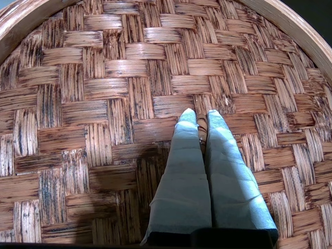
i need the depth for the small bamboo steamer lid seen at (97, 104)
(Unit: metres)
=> 0.140 m
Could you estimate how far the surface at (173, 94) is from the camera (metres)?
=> 0.146 m
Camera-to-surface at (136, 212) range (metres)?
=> 0.127 m
